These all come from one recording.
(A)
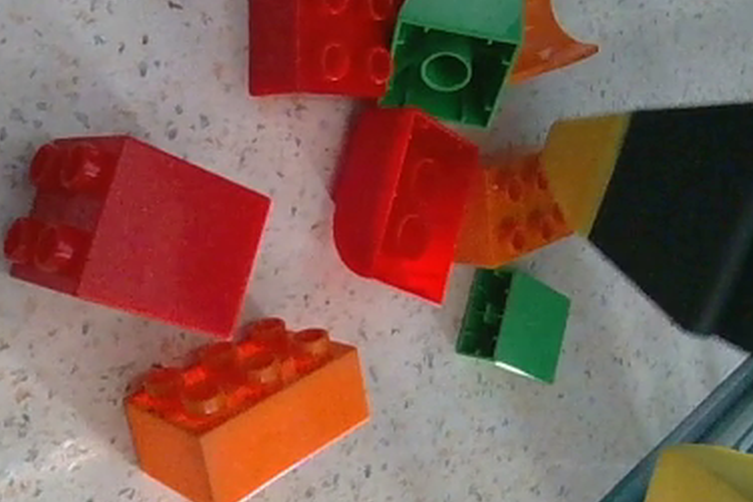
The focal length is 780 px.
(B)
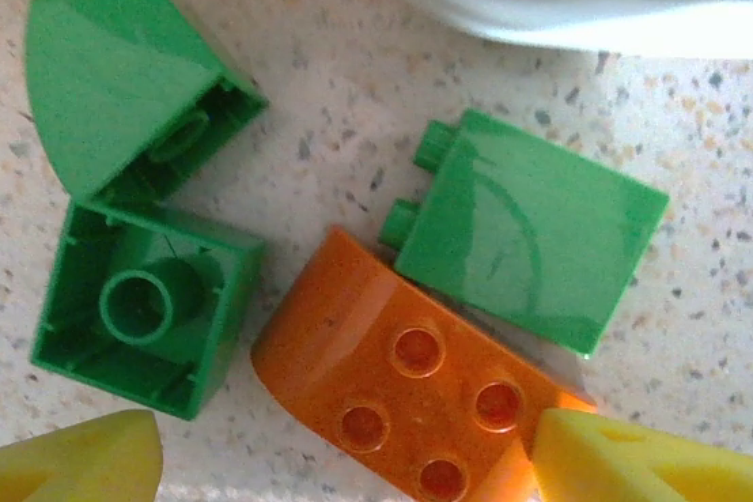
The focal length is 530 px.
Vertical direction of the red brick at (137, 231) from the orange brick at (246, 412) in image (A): up
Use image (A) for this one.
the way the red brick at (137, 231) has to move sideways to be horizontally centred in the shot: right.
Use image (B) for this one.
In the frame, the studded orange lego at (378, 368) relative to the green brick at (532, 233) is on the left.
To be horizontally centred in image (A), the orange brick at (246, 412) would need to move right.
